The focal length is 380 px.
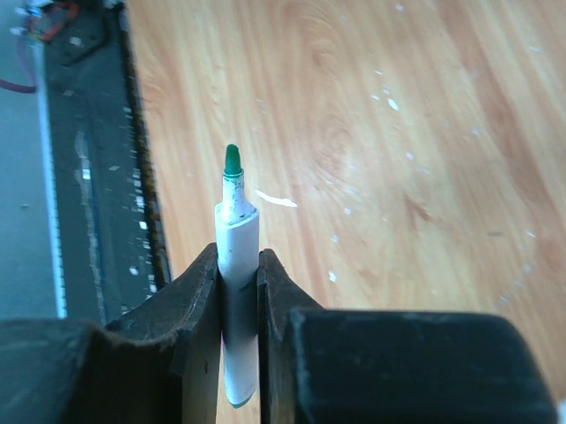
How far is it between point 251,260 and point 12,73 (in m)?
0.514

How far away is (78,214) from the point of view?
0.375 m

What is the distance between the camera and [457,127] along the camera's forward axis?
0.810ft

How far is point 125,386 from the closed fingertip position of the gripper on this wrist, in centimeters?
10.5

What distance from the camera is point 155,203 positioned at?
0.344 m

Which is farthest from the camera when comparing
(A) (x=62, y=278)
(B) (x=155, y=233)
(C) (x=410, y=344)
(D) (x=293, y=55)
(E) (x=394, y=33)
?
(A) (x=62, y=278)

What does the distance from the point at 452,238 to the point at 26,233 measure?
42.8cm

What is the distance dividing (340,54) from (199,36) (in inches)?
5.43

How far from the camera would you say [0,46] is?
1.553 feet

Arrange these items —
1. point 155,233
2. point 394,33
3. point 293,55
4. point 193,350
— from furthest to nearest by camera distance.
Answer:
1. point 155,233
2. point 293,55
3. point 394,33
4. point 193,350

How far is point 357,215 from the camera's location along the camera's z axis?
0.266 meters

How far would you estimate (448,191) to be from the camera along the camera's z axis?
0.804ft

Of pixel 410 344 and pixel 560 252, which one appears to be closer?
pixel 410 344

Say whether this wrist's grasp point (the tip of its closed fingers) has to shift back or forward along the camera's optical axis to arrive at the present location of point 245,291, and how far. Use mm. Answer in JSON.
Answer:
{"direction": "back", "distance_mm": 33}

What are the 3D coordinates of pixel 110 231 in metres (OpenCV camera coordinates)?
(-0.167, 0.019, 0.356)

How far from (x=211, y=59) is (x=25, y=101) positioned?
27.1 centimetres

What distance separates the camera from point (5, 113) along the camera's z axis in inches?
17.77

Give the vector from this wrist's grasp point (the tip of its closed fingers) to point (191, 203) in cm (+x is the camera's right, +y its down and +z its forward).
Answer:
(-6.3, -2.4, 17.5)

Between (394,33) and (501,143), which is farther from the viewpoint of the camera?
(394,33)

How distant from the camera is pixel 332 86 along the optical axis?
28.4 cm

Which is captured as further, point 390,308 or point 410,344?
point 390,308

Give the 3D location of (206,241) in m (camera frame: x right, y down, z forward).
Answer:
(-0.064, 0.025, 0.313)

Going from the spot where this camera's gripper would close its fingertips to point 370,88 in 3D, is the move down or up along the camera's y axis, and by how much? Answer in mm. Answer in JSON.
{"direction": "up", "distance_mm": 104}

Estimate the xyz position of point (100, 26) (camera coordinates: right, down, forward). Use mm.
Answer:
(-196, -200, 389)

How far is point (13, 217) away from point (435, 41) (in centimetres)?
46.4

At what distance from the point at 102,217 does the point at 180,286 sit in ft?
1.002

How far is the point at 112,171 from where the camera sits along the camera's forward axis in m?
0.364
